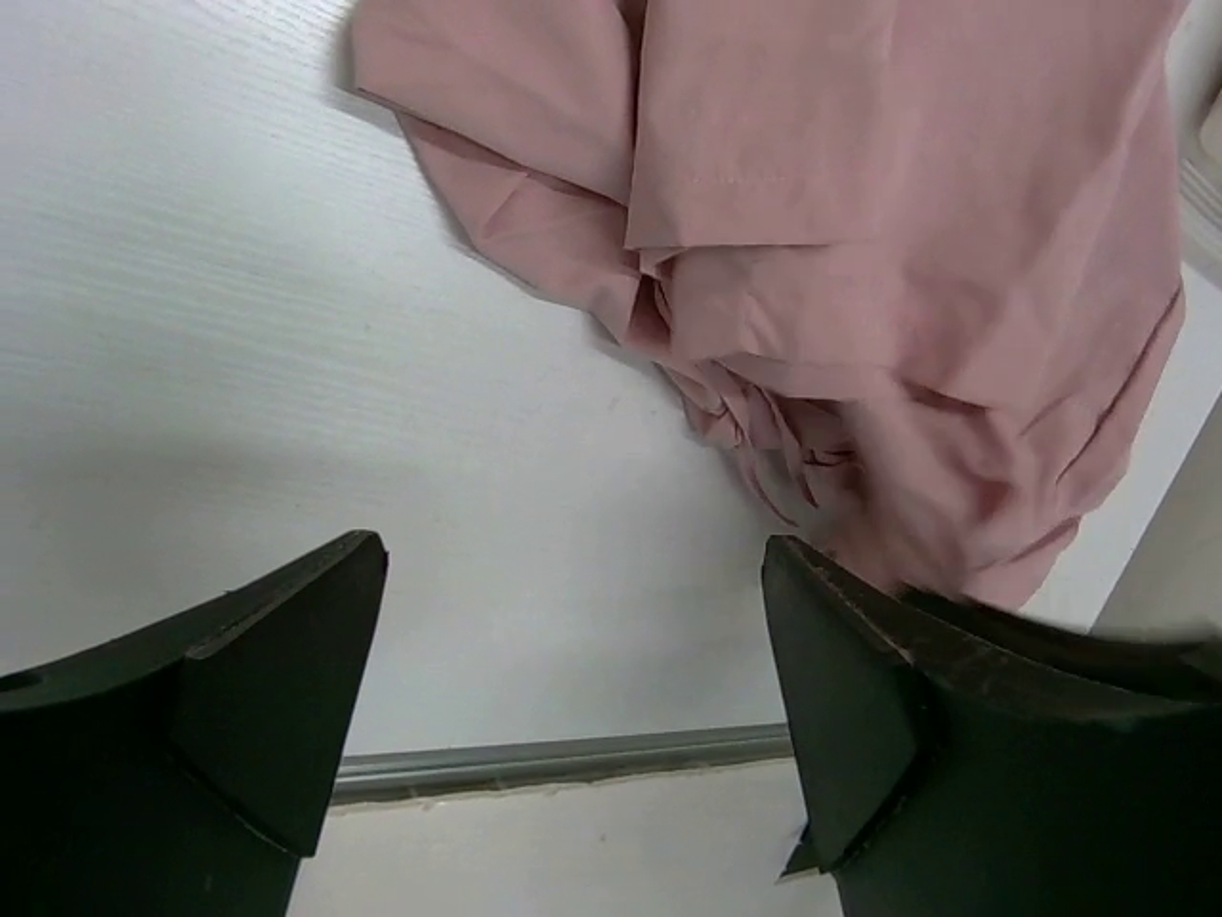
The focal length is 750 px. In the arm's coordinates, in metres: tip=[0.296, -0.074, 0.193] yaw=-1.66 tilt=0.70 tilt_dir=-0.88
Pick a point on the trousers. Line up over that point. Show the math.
Trousers: pixel (898, 230)
Where the gripper would land: (350, 348)
Offset right in the image ≈ 0.184 m
Offset up in the image ≈ 0.044 m
Image right, in the arm's axes = (cos(yaw), sin(yaw)) = (cos(-1.66), sin(-1.66)) = (-0.089, -0.996)
Image up, in the arm's axes = (-sin(yaw), cos(yaw)) = (0.996, -0.089)
Move = offset right × image right + offset up × image up = 0.184 × (-0.089, -0.996) + 0.044 × (0.996, -0.089) = (0.027, -0.187) m
Target = tip + move = (0.296, -0.074) + (0.027, -0.187) = (0.323, -0.261) m
Length of the move = √(0.027² + (-0.187)²) = 0.189 m
Lined up to begin with (within 0.02 m)? 0.189 ≥ 0.02, so no
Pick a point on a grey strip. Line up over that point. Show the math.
Grey strip: pixel (554, 759)
Where the gripper would land: (350, 348)
Offset right in the image ≈ 0.087 m
Offset up in the image ≈ -0.261 m
Image right, in the arm's axes = (cos(yaw), sin(yaw)) = (cos(-1.66), sin(-1.66)) = (-0.089, -0.996)
Image up, in the arm's axes = (-sin(yaw), cos(yaw)) = (0.996, -0.089)
Move = offset right × image right + offset up × image up = 0.087 × (-0.089, -0.996) + (-0.261) × (0.996, -0.089) = (-0.268, -0.063) m
Target = tip + move = (0.296, -0.074) + (-0.268, -0.063) = (0.028, -0.137) m
Length of the move = √((-0.268)² + (-0.063)²) = 0.275 m
Lined up to begin with (within 0.02 m)? 0.275 ≥ 0.02, so no
